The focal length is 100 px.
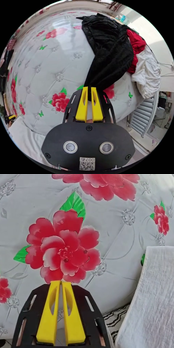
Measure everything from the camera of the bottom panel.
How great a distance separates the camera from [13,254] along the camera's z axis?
6.30 inches

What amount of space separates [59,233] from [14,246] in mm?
96

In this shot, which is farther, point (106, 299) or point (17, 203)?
point (106, 299)

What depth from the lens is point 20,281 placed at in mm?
171

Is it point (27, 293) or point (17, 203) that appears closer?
point (17, 203)

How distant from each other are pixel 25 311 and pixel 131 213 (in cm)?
26.8

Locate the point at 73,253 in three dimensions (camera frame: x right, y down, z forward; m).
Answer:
(-0.026, -0.015, 0.194)

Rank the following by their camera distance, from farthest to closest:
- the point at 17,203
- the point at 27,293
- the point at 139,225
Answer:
the point at 139,225, the point at 27,293, the point at 17,203

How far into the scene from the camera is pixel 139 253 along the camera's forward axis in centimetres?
23.6

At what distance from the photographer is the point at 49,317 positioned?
62 millimetres

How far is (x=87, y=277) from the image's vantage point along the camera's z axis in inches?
8.18

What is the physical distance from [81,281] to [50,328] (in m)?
0.152

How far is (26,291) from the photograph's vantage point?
0.580ft

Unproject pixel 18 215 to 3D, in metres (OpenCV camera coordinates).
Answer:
(-0.127, -0.098, 0.150)

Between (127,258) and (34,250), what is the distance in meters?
0.208

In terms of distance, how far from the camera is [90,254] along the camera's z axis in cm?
20.3

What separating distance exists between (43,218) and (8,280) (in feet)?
0.506

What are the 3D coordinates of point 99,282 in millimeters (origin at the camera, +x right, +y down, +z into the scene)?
(28, 48, 217)

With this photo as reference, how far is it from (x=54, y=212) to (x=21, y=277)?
15.1 cm

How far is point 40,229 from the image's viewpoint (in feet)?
0.555

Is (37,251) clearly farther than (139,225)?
No

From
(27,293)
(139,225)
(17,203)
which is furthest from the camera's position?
(139,225)

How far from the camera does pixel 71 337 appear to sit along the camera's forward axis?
52 millimetres
